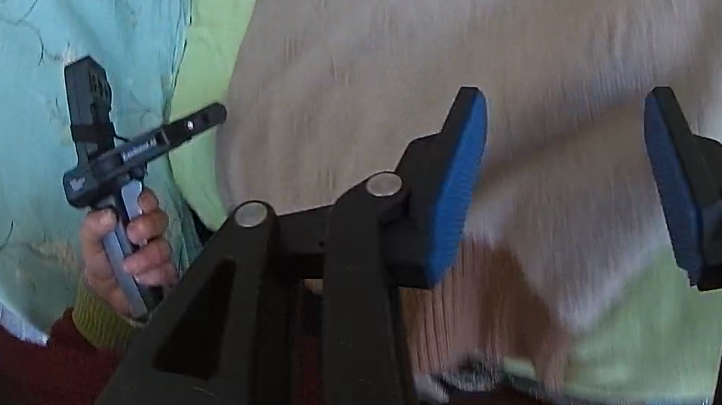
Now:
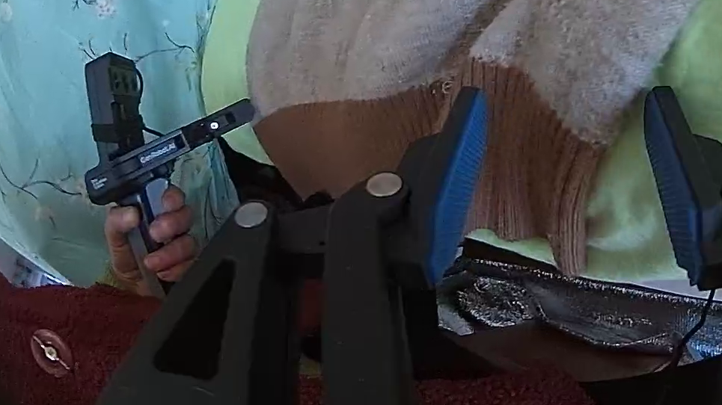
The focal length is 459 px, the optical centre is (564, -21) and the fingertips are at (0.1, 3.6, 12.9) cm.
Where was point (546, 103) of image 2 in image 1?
[537, 282]
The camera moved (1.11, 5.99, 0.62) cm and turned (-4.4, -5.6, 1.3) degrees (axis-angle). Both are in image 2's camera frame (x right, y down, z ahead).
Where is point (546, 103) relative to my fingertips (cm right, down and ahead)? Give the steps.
Same point in image 1: (537, 282)
Lens distortion: too large to triangulate
Depth ≈ 13.3 cm
Right of the camera = (x - centre x) × depth / focal length = (546 - 564) × 13.3 / 459 = -0.5 cm
Down from the camera = (y - centre y) × depth / focal length = (103 - (-21)) × 13.3 / 459 = 3.6 cm
Offset = (right, down, depth) - fingertips = (-0.5, 3.6, 13.3) - (0.1, 3.6, 12.9) = (-0.6, 0.0, 0.4) cm
If I closed now, would that point be between the fingertips? yes
